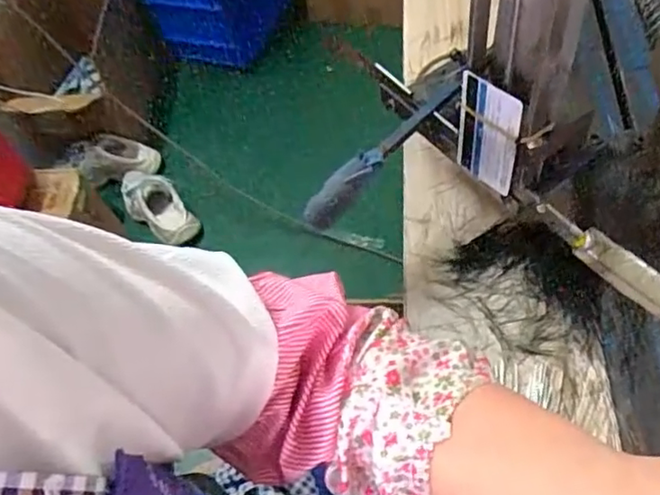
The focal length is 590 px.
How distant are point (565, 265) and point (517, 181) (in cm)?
10.0

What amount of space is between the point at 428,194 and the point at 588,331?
7.67 inches

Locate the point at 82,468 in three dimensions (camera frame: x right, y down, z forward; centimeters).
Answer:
(-7.6, 7.0, 19.5)

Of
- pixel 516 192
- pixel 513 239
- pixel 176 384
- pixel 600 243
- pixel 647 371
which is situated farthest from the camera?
pixel 513 239

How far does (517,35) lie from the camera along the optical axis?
14.95 inches

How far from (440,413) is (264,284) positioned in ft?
0.392

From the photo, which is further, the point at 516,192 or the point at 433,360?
the point at 516,192

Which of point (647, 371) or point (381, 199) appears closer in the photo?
point (647, 371)

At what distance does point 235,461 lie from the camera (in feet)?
1.082

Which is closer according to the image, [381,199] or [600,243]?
[600,243]

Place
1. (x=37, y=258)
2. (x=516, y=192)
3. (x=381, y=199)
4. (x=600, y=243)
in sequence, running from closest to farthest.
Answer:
(x=37, y=258), (x=600, y=243), (x=516, y=192), (x=381, y=199)

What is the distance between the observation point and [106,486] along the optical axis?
7.89 inches

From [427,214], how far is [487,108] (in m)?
0.151

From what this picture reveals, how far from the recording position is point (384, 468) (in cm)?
27.2

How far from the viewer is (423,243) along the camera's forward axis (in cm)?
53.1

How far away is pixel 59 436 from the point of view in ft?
0.636

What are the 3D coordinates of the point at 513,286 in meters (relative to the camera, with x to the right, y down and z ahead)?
(0.160, 0.034, 0.491)

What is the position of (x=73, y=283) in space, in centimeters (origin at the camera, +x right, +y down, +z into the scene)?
(-9.0, 1.3, 22.8)

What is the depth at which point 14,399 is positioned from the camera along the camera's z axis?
18.9cm

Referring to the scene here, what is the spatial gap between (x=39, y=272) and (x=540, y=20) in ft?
1.021

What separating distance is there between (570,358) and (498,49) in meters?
0.242

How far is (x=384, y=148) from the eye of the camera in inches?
19.29

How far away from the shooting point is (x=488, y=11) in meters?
0.391
